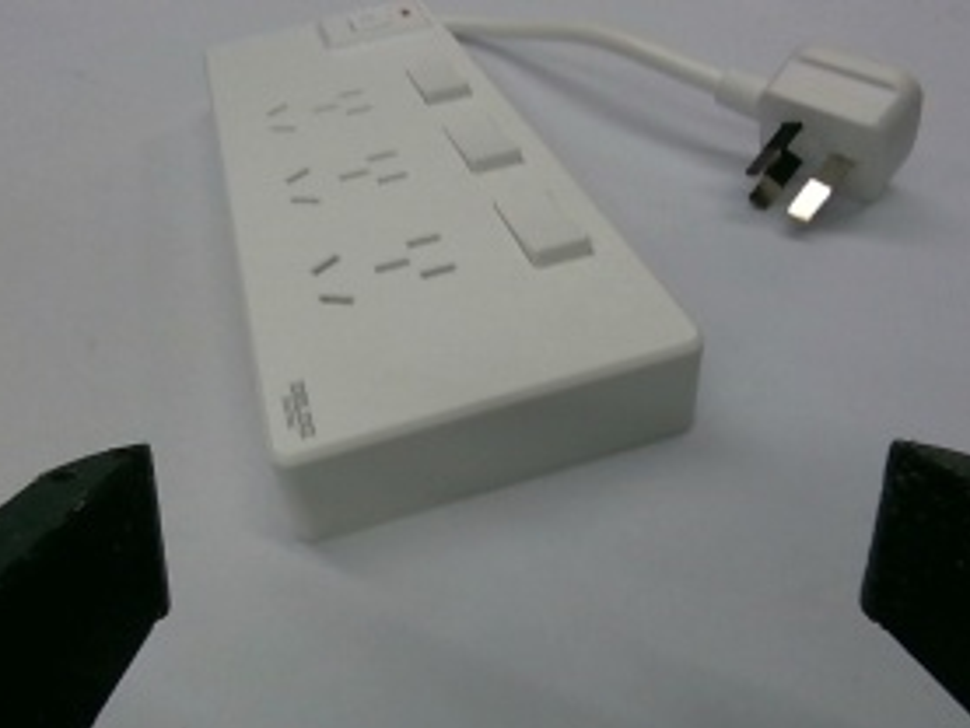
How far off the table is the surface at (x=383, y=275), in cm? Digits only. 2.5
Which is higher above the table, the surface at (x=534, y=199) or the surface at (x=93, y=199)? surface at (x=534, y=199)
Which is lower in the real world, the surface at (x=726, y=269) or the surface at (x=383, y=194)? surface at (x=726, y=269)
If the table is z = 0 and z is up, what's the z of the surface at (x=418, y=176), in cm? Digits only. 2.5
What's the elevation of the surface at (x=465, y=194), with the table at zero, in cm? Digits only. 2.5
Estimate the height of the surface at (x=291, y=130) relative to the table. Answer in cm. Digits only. 2.5
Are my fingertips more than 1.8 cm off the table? Yes
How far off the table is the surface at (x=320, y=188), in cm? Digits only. 2.5
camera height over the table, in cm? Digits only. 12.6
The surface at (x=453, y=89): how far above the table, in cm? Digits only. 2.6
